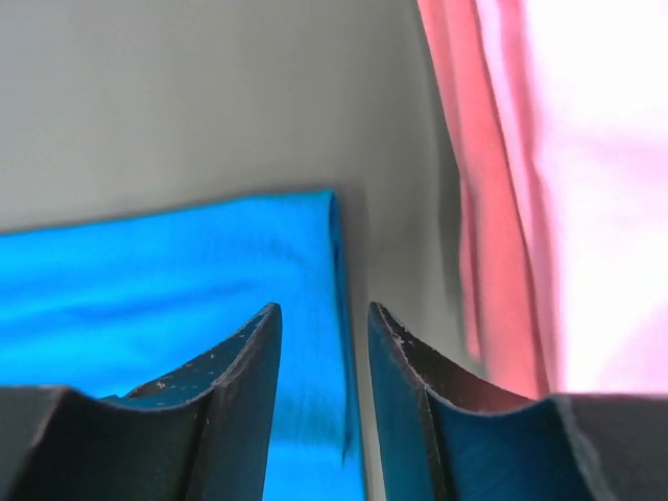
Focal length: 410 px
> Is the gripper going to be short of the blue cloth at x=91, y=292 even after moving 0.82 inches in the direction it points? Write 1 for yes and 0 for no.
1
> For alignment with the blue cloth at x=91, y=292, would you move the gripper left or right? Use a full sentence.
To line up with the blue cloth at x=91, y=292, the gripper must shift left.
